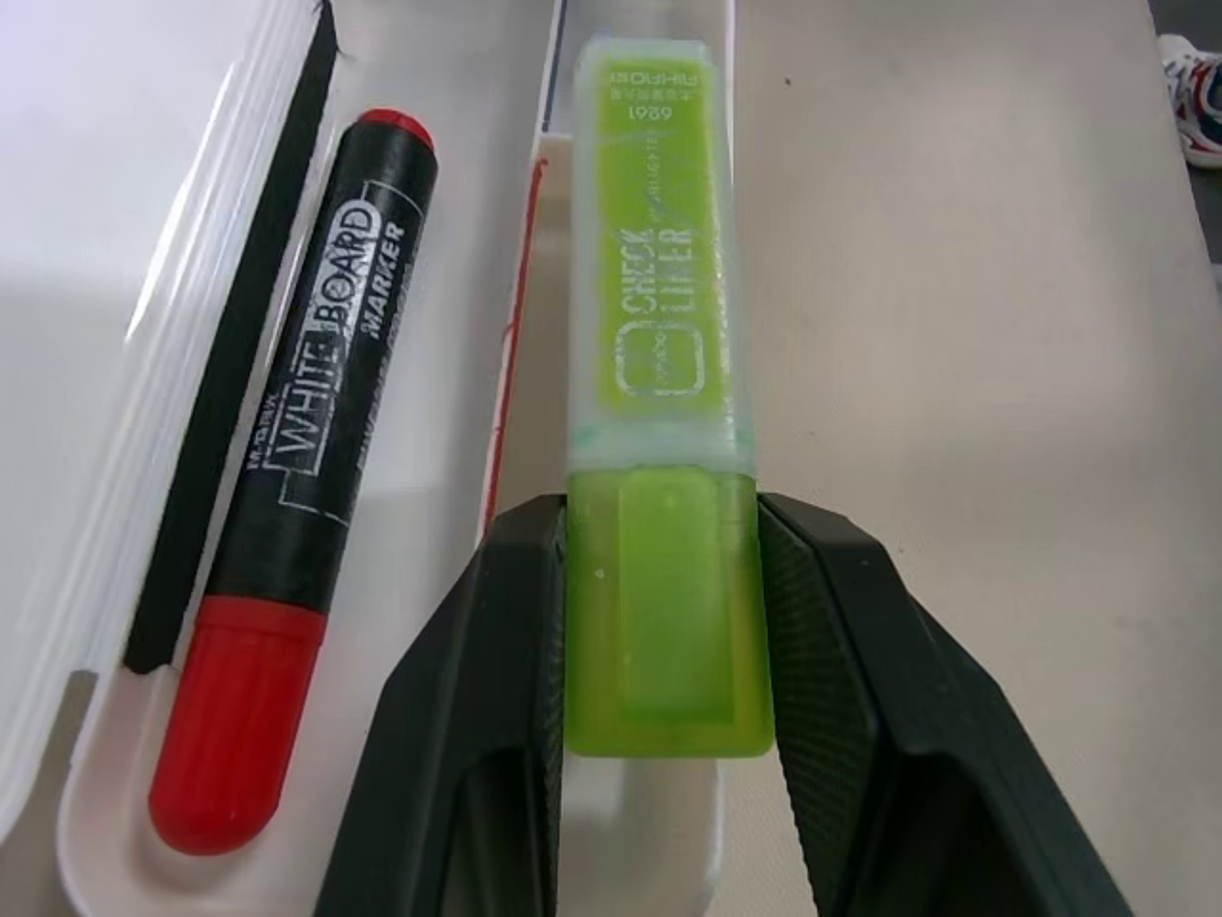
**A curtain is lowered over the photo from its top edge. Which of the light green marker at (653, 325) or the red marker at (306, 516) gets covered first? Return JSON.**
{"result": "the light green marker"}

**Is there more horizontal room between the red marker at (306, 516) and the left edge of the photo than between it and the right edge? Return JSON.**
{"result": "no"}

**If you convert top-origin pixel y to y-up coordinates using y' = height - y, which has the smaller y', the red marker at (306, 516) or the light green marker at (653, 325)? Return JSON.**
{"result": "the red marker"}

**From the camera's view, is the claim 'the light green marker at (653, 325) is not right of the red marker at (306, 516)' mistaken? Return JSON.**
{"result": "yes"}

